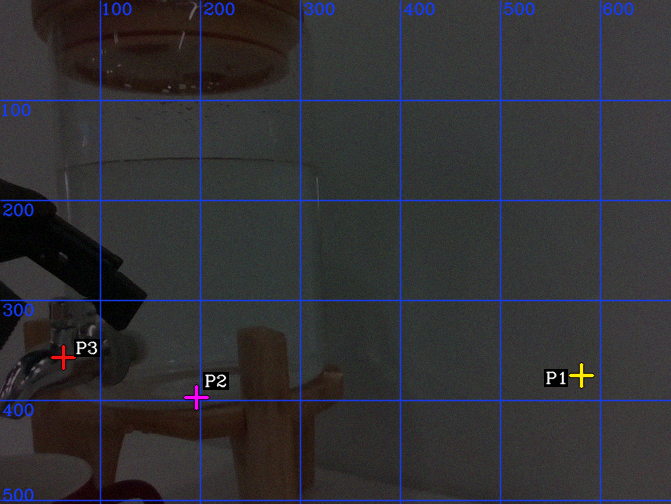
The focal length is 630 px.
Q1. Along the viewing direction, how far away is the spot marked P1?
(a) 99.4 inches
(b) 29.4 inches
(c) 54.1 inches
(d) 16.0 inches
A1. d

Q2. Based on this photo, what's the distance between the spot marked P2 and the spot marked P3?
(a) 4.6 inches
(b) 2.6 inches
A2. b

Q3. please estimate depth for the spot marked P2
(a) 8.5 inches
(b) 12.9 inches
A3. b

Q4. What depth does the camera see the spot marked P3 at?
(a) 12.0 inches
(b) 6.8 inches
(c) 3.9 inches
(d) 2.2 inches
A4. a

